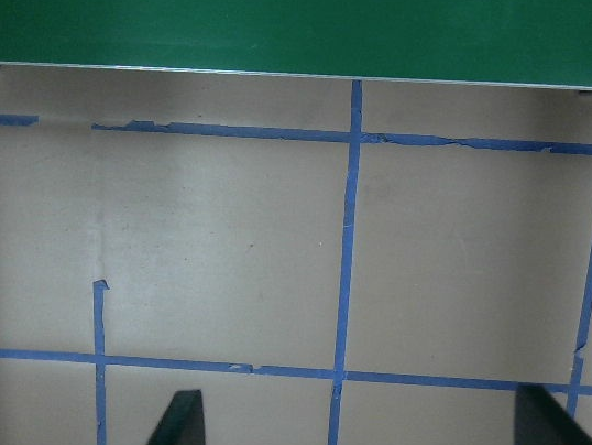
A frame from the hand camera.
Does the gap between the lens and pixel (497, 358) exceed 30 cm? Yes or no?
Yes
